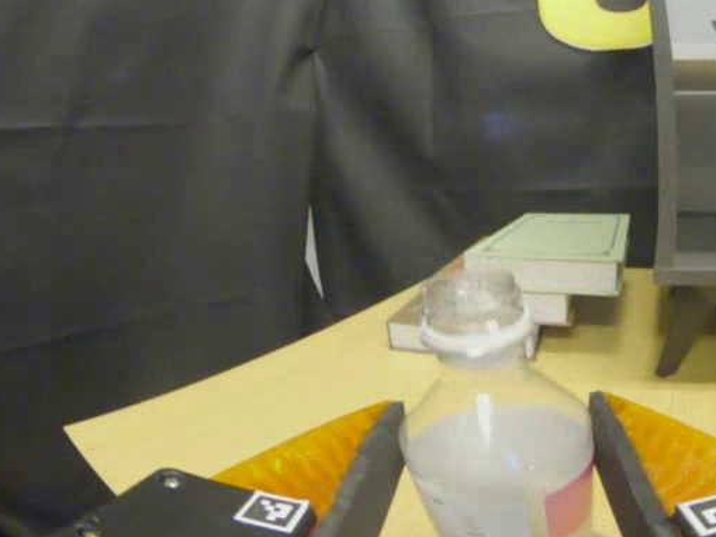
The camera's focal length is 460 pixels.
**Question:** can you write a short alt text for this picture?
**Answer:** a robot gripper with orange fingers around a clear plastic bottle at a light wooden table, with a dark curtain behind.

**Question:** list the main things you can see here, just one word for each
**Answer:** bottle, gripper, table, books, curtain, shelf

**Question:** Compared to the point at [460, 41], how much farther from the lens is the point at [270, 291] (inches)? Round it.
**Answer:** 7

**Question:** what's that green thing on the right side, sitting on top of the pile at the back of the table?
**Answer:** it's a book with a pale green cover.

